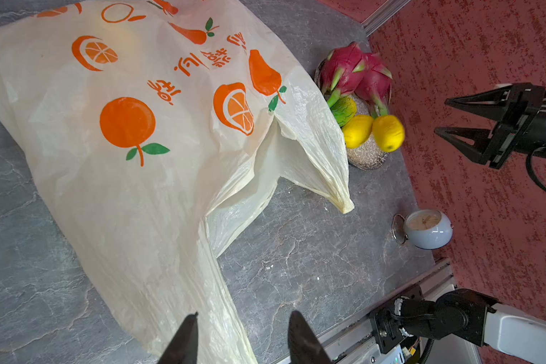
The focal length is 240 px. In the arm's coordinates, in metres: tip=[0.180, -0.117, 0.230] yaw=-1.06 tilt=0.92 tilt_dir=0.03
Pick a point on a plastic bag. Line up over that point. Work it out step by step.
Plastic bag: at (158, 105)
Where the gripper would land: (181, 303)
Offset right in the image ≈ -0.024 m
Offset up in the image ≈ 0.145 m
Image right, in the arm's axes = (cos(yaw), sin(yaw)) = (cos(-1.06), sin(-1.06)) = (0.489, -0.872)
Image up, in the arm's axes = (-sin(yaw), cos(yaw)) = (0.872, 0.489)
Move = offset right × image right + offset up × image up = -0.024 × (0.489, -0.872) + 0.145 × (0.872, 0.489) = (0.115, 0.092) m
New position = tip + move = (0.180, -0.117) + (0.115, 0.092) = (0.295, -0.025) m
Length of the move = √(0.115² + 0.092²) = 0.147 m
Lined up before moving (within 0.02 m)? 0.147 ≥ 0.02, so no
